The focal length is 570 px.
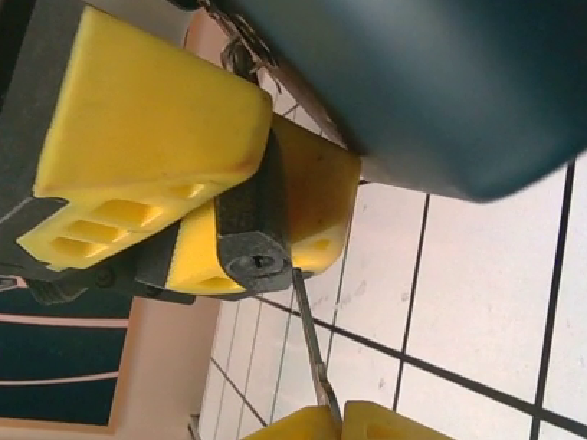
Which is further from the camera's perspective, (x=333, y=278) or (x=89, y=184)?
(x=333, y=278)

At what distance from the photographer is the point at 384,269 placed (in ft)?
1.06

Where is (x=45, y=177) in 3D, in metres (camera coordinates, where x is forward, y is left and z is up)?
(0.096, 0.041, 0.007)

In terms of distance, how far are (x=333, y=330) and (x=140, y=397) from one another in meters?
0.51

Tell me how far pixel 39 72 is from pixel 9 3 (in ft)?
0.14

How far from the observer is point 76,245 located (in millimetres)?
124

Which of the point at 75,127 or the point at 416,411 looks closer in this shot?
the point at 75,127

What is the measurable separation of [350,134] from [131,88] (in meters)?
0.04

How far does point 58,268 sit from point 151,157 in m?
0.05

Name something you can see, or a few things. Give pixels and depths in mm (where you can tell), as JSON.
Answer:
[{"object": "padlock", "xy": [253, 239], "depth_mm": 98}, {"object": "key", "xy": [311, 350]}]

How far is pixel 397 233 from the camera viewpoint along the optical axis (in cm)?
31.9

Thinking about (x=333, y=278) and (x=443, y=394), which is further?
(x=333, y=278)

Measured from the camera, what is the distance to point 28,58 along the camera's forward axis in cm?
11.8

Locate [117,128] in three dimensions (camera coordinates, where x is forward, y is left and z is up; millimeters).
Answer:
(97, 30, 15)

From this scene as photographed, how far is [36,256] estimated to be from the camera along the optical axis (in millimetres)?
125

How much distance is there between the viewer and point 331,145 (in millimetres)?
114

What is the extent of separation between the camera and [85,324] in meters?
0.78

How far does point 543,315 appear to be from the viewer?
19.8 cm
